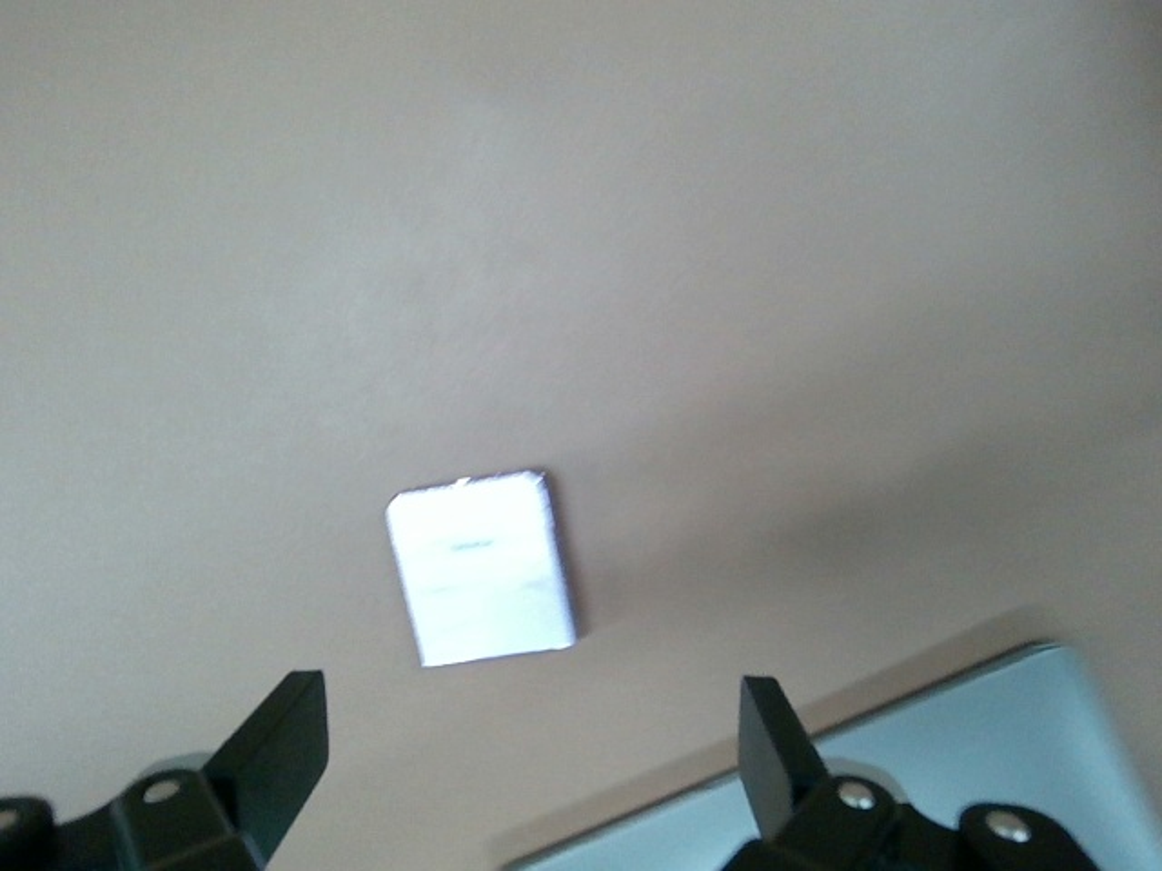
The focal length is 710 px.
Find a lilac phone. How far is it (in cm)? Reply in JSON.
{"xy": [482, 568], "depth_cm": 33.4}
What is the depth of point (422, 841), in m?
0.364
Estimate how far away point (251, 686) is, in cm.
36.1
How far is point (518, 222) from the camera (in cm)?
32.2
